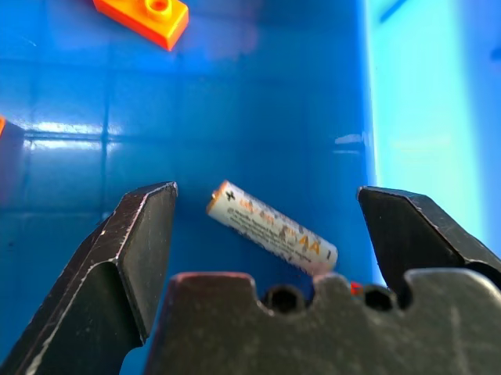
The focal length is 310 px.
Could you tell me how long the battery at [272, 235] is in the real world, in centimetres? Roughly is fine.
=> I make the battery at [272, 235] about 5 cm.
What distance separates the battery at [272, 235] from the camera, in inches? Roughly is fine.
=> 4 in.
